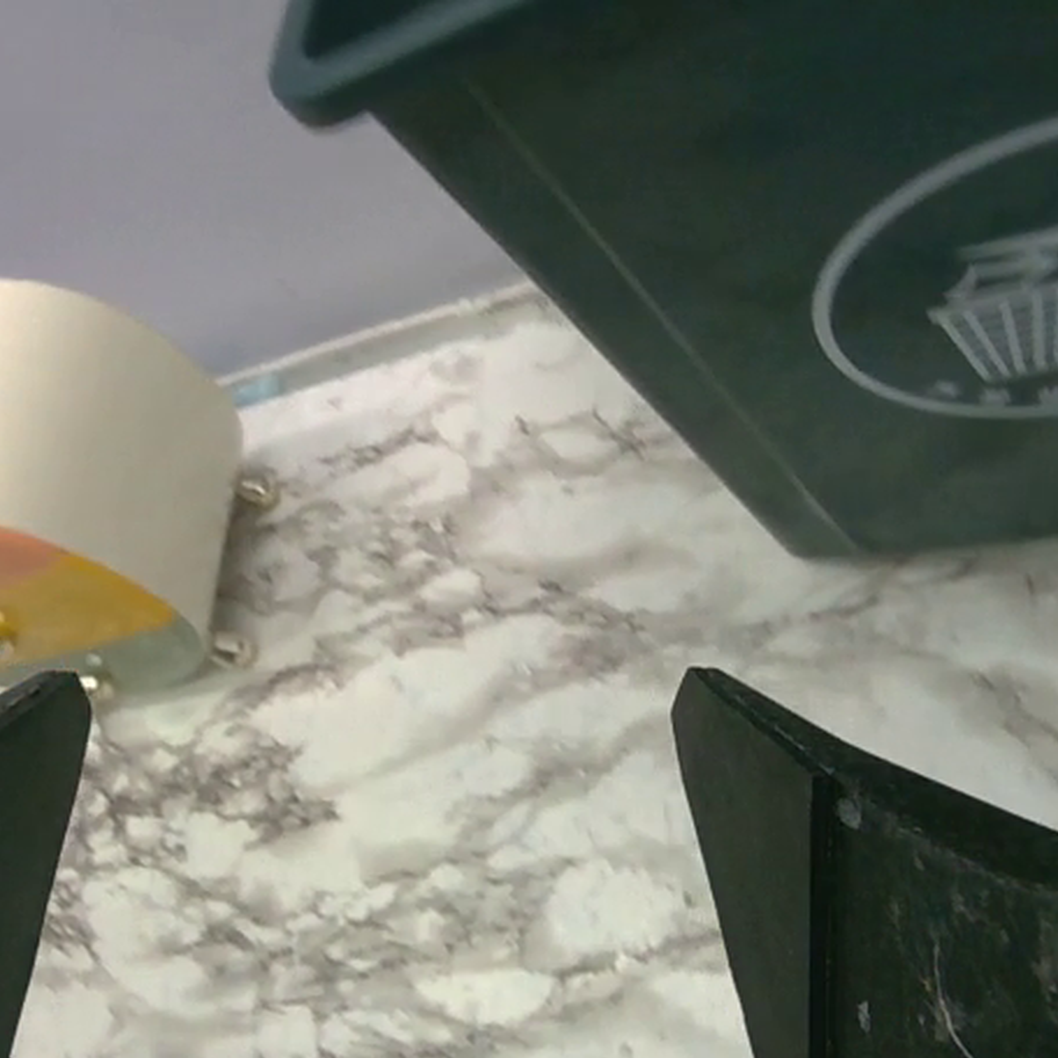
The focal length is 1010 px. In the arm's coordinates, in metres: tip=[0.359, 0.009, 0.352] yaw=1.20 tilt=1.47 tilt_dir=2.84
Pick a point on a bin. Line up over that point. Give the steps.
Bin: at (964, 244)
Where the gripper would land: (885, 1001)
Offset right in the image ≈ 0.104 m
Offset up in the image ≈ 0.141 m
Image right, in the arm's axes = (cos(yaw), sin(yaw)) = (cos(1.20), sin(1.20)) = (0.362, 0.932)
Image up, in the arm's axes = (-sin(yaw), cos(yaw)) = (-0.932, 0.362)
Move = offset right * image right + offset up * image up = 0.104 * (0.362, 0.932) + 0.141 * (-0.932, 0.362) = (-0.094, 0.148) m
Goal = tip + move = (0.359, 0.009) + (-0.094, 0.148) = (0.265, 0.157) m
Distance to move = sqrt((-0.094)^2 + 0.148^2) = 0.175 m
Lined up to begin with (within 0.02 m)? 0.175 >= 0.02, so no
